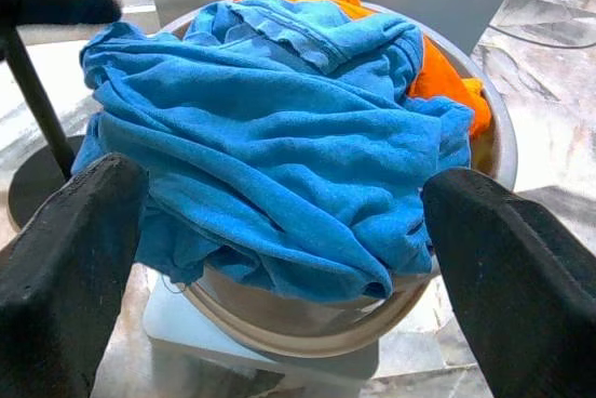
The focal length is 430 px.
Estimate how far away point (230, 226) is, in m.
0.232
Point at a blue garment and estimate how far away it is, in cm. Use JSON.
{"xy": [272, 134], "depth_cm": 25.4}
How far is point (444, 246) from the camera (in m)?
0.095
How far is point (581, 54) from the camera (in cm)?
135.4
